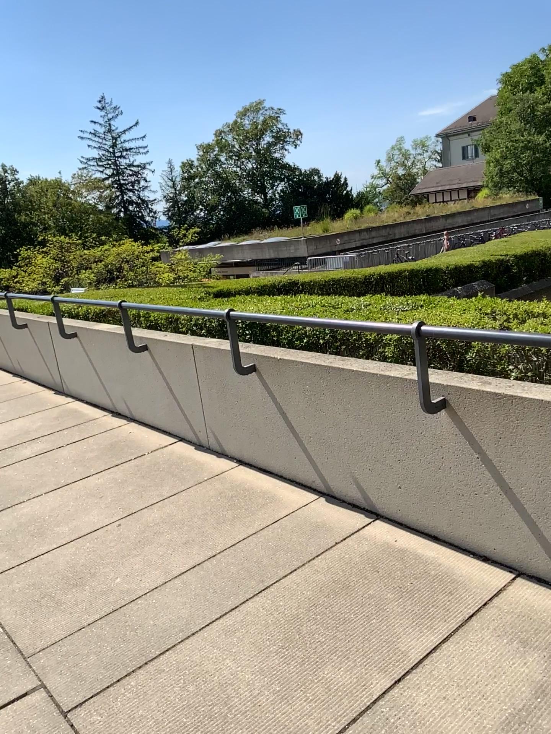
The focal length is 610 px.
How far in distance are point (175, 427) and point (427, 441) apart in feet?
7.58

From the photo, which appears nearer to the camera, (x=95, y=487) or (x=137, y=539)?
(x=137, y=539)

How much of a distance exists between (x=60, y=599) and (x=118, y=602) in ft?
0.91

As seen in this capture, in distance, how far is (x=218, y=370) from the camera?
397 centimetres

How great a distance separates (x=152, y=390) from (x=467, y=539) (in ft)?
9.05

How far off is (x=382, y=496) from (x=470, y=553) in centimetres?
53

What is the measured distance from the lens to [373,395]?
2.98 meters

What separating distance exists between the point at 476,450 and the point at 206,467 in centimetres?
196

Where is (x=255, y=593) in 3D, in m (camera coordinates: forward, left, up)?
(2.58, 0.08, -0.99)

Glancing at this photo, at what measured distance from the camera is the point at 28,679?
2252 mm

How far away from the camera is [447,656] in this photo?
2107mm

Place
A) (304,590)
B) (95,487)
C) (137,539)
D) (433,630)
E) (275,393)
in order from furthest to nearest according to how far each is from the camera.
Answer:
(95,487)
(275,393)
(137,539)
(304,590)
(433,630)

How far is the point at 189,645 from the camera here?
2.32 m

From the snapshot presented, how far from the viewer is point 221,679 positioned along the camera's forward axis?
7.00 feet

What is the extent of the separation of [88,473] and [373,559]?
2.12m

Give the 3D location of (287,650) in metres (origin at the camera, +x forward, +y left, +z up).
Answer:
(2.23, -0.05, -1.07)

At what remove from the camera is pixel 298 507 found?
10.8 ft

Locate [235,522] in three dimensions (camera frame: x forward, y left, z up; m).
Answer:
(3.21, 0.20, -0.86)

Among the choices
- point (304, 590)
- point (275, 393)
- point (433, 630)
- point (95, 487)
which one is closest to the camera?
point (433, 630)

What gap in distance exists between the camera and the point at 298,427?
3461 mm

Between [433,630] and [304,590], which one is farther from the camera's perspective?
[304,590]

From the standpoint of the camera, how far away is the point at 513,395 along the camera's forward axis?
94.2 inches
